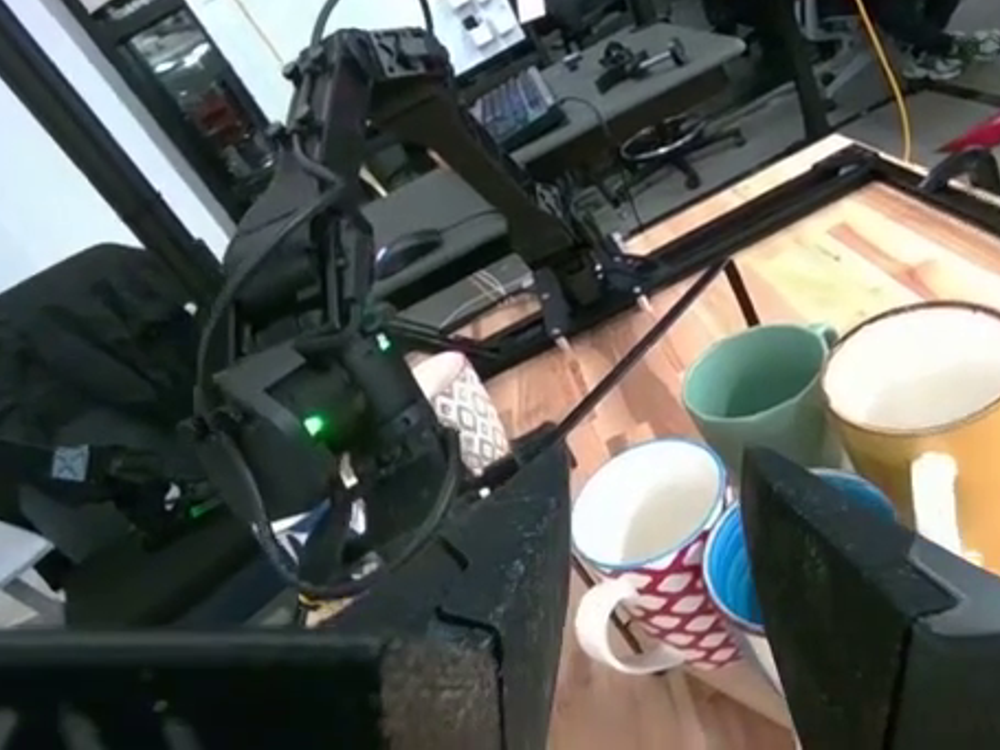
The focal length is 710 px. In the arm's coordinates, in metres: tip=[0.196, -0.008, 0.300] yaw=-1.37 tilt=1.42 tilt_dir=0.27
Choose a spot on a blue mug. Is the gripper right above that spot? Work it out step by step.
Blue mug: at (728, 581)
Where the gripper would land: below the picture
Error right in the picture: about -0.031 m
Error up in the picture: about 0.139 m
Picture right, in the arm's axes = (cos(yaw), sin(yaw)) = (cos(-1.37), sin(-1.37)) = (0.199, -0.980)
Picture up, in the arm's axes = (-sin(yaw), cos(yaw)) = (0.980, 0.199)
Move = error right * picture right + error up * picture up = -0.031 * (0.199, -0.980) + 0.139 * (0.980, 0.199) = (0.130, 0.058) m
Goal = tip + move = (0.196, -0.008) + (0.130, 0.058) = (0.326, 0.050) m
Distance to move = sqrt(0.130^2 + 0.058^2) = 0.142 m
Lined up (within 0.02 m)? 0.142 >= 0.02, so no
